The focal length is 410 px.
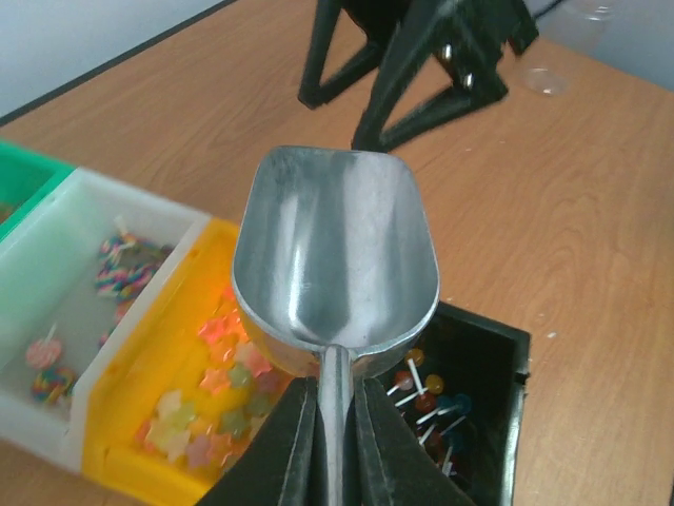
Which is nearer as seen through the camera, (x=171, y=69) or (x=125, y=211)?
(x=125, y=211)

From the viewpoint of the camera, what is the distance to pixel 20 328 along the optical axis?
1.017 ft

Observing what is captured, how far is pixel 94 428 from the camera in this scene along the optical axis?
0.796 ft

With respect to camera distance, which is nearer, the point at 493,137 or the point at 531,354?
the point at 531,354

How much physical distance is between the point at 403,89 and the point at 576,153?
0.41 metres

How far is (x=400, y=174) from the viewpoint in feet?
0.48

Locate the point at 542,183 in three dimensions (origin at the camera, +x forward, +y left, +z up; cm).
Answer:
(46.4, -23.8, 8.1)

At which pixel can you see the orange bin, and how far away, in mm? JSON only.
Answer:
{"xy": [137, 422], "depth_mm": 280}

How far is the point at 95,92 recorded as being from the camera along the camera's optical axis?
0.49m

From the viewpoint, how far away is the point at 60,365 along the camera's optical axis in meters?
0.31

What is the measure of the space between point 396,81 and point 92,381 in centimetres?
23.2

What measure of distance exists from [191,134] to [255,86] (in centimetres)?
11.2

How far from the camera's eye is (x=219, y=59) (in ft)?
1.78

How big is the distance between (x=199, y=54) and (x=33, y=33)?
0.598ft

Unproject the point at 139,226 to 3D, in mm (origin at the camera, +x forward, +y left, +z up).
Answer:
(339, 160, 24)

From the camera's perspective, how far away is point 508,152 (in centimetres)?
48.7

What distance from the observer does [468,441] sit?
0.29 meters

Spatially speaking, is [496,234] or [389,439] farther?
[496,234]

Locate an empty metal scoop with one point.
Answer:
(335, 258)
